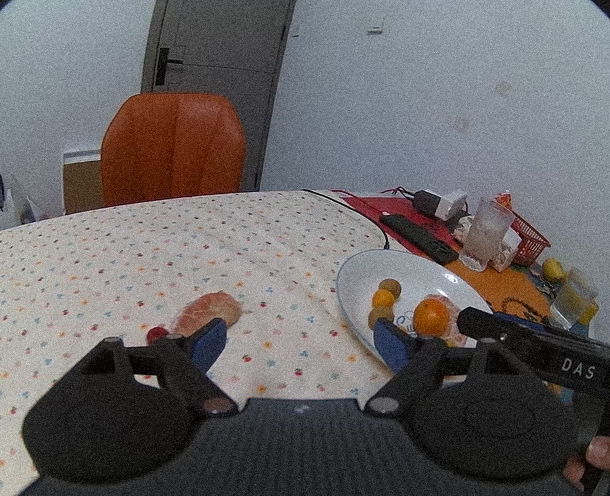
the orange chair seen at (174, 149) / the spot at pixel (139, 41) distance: 101.2 centimetres
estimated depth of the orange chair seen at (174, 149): 82.2 centimetres
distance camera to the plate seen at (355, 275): 31.6 centimetres
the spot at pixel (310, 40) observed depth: 127.9 centimetres
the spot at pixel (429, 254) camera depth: 45.9 centimetres
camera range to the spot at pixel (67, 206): 123.1 centimetres
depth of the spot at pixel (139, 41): 105.5 centimetres
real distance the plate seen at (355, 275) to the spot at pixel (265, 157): 176.3 centimetres
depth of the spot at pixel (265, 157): 190.2 centimetres
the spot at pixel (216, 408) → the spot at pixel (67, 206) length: 182.7 centimetres
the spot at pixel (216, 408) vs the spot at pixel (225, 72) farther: The spot at pixel (225, 72)
